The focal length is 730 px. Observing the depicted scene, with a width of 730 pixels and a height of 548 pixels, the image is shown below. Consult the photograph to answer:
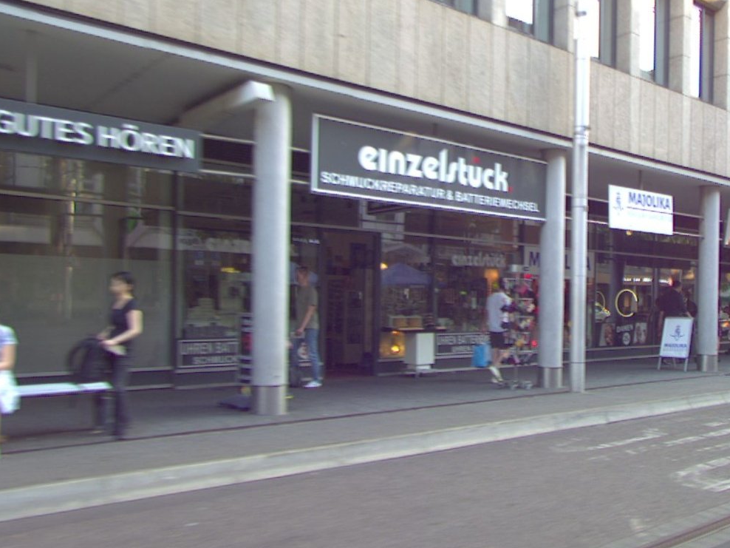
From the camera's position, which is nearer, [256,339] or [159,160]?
[159,160]

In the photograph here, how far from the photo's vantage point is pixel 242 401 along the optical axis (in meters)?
9.26

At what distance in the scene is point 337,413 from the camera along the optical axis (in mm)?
9073

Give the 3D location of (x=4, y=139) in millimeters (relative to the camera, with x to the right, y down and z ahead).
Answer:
(-3352, -1206, 7483)

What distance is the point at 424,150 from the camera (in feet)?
33.9

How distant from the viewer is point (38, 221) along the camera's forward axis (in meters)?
13.2

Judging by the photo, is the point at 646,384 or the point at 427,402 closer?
the point at 427,402

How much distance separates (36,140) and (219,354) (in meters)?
5.03

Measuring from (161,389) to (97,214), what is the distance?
3572 millimetres

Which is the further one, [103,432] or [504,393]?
[504,393]

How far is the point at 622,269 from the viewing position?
2764cm

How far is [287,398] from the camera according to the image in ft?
33.6

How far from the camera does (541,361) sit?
1183cm

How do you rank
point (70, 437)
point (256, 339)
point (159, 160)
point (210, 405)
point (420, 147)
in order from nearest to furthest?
point (70, 437) < point (159, 160) < point (256, 339) < point (210, 405) < point (420, 147)

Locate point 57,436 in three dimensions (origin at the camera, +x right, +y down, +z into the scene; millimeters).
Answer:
(-2954, 1528, 7537)

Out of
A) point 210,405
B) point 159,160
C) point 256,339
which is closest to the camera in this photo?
point 159,160

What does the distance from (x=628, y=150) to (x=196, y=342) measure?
311 inches

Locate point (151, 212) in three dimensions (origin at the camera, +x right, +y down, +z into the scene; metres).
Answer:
(-3.20, -0.88, 11.71)

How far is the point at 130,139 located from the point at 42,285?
354 cm

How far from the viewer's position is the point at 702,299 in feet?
48.4

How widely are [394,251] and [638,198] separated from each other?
367 inches

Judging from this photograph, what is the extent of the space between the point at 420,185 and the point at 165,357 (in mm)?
4647

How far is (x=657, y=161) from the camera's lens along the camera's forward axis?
1308 centimetres
